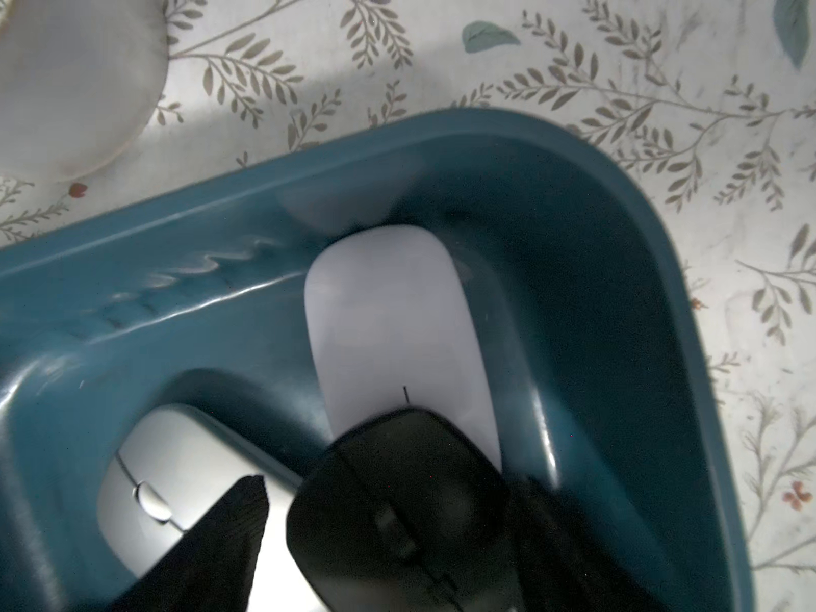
| fingertip-to-white mouse at (179,462) distance | 0.077 m |
| the black mouse at (397,536) horizontal offset from tool tip | 0.001 m to the right |
